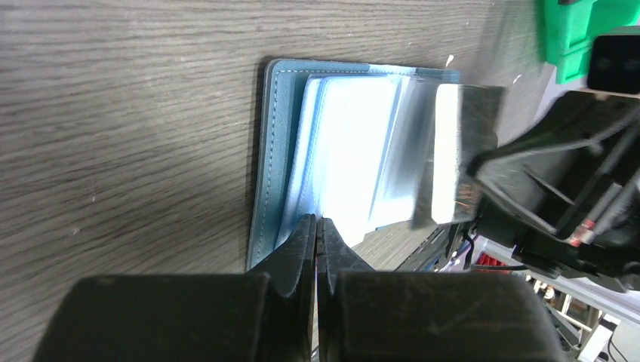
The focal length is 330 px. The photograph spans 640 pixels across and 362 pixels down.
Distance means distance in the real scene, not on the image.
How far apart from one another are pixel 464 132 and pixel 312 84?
11.7cm

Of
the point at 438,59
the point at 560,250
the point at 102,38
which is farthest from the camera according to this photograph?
the point at 560,250

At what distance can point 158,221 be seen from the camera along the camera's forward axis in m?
0.100

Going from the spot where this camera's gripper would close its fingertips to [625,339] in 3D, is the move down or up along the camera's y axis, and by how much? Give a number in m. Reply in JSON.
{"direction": "down", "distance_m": 0.354}

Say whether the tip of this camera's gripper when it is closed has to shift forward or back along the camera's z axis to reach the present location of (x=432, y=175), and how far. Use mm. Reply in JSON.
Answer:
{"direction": "forward", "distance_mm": 53}

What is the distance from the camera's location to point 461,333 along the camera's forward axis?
3.0 centimetres

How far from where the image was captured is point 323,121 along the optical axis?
131 millimetres

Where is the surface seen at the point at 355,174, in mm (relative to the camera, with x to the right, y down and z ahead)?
(18, -4, 163)

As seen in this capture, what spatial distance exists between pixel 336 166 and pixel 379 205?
5.5 centimetres

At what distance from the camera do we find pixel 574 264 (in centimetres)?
37.7

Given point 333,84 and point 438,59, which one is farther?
point 438,59

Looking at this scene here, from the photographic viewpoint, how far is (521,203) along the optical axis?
0.211 m

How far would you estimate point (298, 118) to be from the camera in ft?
0.414

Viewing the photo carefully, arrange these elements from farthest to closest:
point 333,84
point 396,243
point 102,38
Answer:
point 396,243 > point 333,84 > point 102,38

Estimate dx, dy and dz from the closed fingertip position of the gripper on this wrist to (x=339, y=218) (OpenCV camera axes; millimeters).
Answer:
(12, 0, 17)

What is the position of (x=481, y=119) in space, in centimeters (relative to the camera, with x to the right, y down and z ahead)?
(9.8, -3.9, 19.6)

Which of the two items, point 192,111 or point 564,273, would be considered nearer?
point 192,111

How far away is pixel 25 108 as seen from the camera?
66mm

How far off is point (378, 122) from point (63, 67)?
0.407 feet

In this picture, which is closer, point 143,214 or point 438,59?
point 143,214

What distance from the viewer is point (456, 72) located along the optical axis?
23.5 cm

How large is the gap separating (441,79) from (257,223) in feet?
0.513

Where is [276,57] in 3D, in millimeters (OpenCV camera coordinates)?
(-15, -42, 110)

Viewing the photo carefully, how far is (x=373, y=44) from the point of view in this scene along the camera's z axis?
0.148 m

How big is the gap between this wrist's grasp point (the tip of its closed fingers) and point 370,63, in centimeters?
7.8
